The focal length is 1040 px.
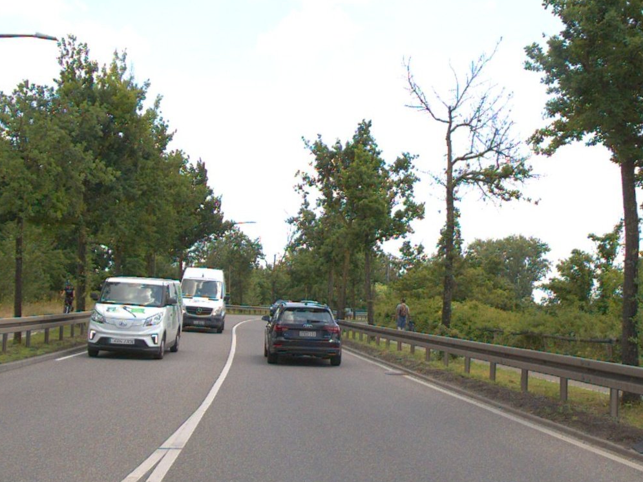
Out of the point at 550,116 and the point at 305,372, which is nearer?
the point at 550,116

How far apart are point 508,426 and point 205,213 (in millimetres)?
61701

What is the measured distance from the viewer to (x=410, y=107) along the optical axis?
27167 millimetres

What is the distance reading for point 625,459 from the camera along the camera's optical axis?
1030cm

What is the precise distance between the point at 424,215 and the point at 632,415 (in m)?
25.5

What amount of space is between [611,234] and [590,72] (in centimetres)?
1946

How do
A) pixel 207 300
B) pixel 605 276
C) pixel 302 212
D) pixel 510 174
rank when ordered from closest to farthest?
pixel 510 174
pixel 605 276
pixel 207 300
pixel 302 212

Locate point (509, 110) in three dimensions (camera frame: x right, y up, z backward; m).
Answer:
(4.84, 3.21, -26.98)

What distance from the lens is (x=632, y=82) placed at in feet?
47.8

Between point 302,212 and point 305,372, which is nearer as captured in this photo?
point 305,372

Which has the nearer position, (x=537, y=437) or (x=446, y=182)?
(x=537, y=437)

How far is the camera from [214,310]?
1709 inches

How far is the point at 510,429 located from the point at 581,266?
20909mm

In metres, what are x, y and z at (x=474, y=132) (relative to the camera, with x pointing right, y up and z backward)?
(3.89, 2.64, -26.70)

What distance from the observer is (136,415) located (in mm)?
13180

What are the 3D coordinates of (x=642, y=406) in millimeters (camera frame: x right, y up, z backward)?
(4479, -2192, -14432)

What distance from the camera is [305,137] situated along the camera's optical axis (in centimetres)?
5140

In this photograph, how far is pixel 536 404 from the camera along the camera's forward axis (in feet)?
48.6

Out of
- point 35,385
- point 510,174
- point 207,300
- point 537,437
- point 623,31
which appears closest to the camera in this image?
point 537,437

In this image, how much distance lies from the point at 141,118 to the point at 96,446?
93.5ft

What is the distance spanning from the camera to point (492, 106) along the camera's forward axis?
27252mm

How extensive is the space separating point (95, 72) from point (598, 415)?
30.4 metres

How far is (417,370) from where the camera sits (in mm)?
22471
